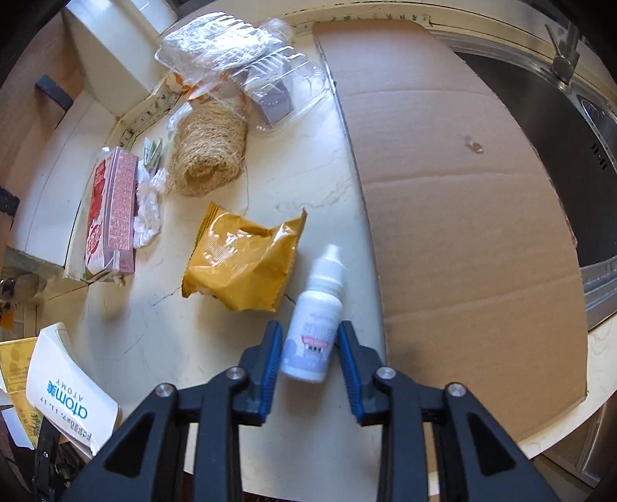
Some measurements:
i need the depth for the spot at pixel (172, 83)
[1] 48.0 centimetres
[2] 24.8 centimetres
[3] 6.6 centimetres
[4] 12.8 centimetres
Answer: [2]
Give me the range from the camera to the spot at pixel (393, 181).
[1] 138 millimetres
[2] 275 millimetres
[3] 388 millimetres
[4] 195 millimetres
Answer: [1]
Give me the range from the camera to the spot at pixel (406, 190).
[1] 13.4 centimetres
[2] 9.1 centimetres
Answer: [1]
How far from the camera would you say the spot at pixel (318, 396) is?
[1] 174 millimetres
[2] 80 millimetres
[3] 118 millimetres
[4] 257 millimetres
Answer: [3]
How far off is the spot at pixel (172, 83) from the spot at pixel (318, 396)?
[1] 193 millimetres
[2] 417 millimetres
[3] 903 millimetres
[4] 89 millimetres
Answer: [2]
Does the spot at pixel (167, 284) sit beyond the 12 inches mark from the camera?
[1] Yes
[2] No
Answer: [2]
